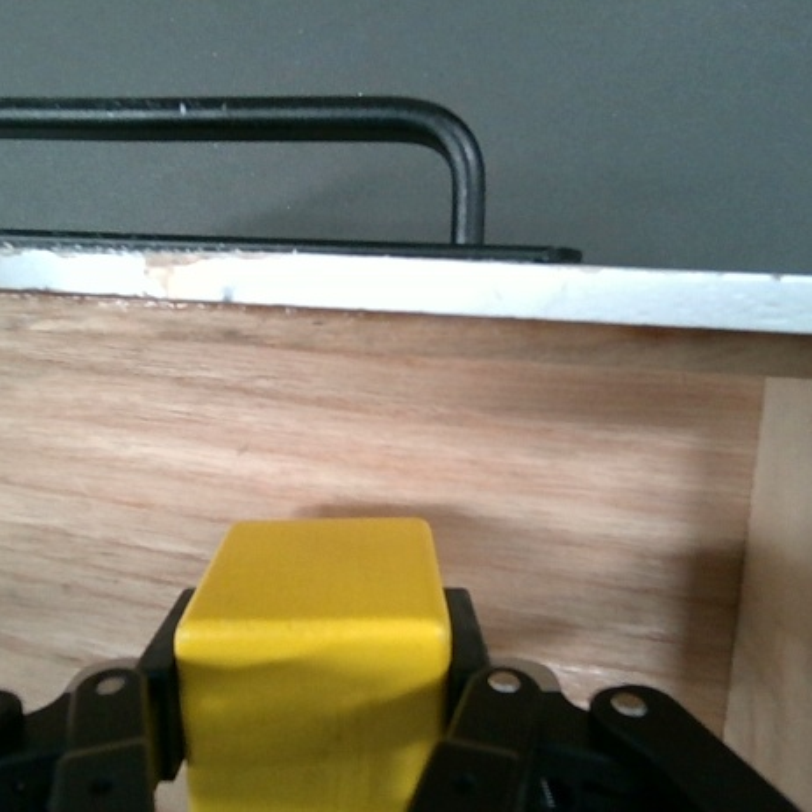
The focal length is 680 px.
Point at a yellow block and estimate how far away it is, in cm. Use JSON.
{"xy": [313, 637], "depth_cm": 11.7}
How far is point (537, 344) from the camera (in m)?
0.141
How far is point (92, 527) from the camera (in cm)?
19.6
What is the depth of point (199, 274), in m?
0.113
